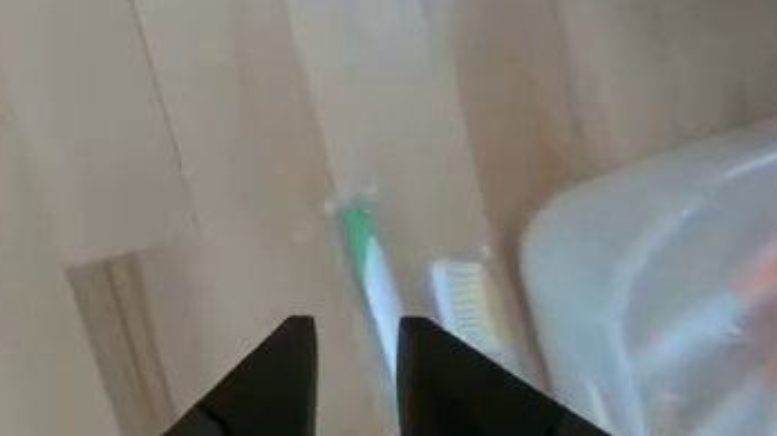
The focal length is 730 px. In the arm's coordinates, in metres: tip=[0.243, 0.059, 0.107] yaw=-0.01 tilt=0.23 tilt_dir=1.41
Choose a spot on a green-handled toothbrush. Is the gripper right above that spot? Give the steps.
Green-handled toothbrush: pixel (361, 253)
Spot straight below the gripper: (310, 233)
Error right in the picture ≈ 0.016 m
Error up in the picture ≈ -0.007 m
Picture right, in the arm's axes = (cos(yaw), sin(yaw)) = (cos(-0.01), sin(-0.01)) = (1.000, -0.010)
Picture up, in the arm's axes = (-sin(yaw), cos(yaw)) = (0.010, 1.000)
Move = error right × picture right + error up × picture up = 0.016 × (1.000, -0.010) + (-0.007) × (0.010, 1.000) = (0.016, -0.007) m
Target = tip + move = (0.243, 0.059) + (0.016, -0.007) = (0.259, 0.052) m
Length of the move = √(0.016² + (-0.007)²) = 0.017 m
Lined up (within 0.02 m)? 0.017 < 0.02, so yes
